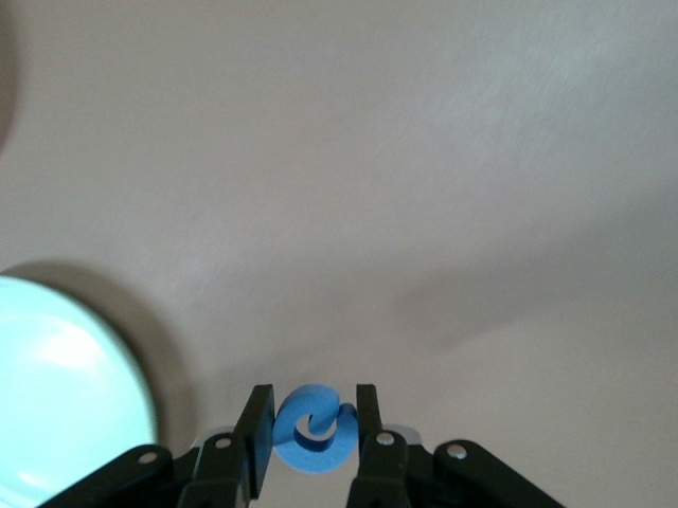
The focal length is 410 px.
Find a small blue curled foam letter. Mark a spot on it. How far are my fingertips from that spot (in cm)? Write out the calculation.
Where the fingertips would meet: pixel (314, 404), depth ≈ 16.4 cm
Small blue curled foam letter: pixel (319, 455), depth ≈ 14.5 cm
Forward = object depth − fingertip depth = 14.5 − 16.4 = -1.9 cm
Right of the fingertips ≈ 0.3 cm
Down from the fingertips ≈ 1.1 cm
Straight-line distance = √(forward² + right² + down²) = √((-1.9)² + 0.3² + 1.1²) = 2.2 cm
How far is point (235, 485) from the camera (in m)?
0.091
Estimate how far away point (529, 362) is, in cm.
23.8
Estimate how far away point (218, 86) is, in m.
0.244
